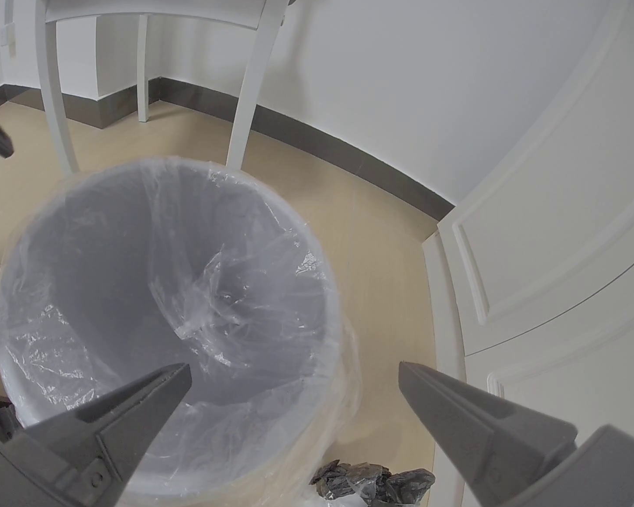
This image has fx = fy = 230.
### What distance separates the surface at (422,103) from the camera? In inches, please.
Around 23.1 in.

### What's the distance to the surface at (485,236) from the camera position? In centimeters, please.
Around 46.4 cm.

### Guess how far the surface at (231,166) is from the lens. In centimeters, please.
Around 35.5 cm.

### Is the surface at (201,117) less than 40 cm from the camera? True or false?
False.

